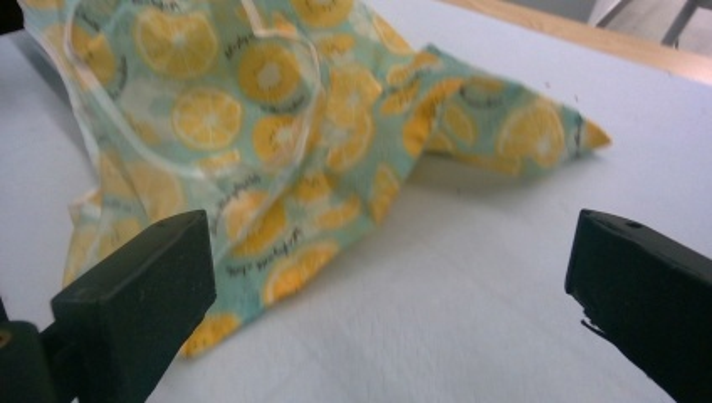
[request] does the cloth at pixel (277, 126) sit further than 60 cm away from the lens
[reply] no
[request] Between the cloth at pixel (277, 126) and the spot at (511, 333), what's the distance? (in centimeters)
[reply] ~19.0 cm
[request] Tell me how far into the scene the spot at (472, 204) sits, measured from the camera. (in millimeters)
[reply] Depth: 240 mm.
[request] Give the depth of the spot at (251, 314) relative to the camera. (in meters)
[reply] The spot at (251, 314) sits about 0.196 m away.
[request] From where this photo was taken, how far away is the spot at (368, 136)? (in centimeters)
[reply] The depth is 21.6 cm.
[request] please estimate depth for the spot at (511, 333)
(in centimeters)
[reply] About 18.4 cm from the camera.
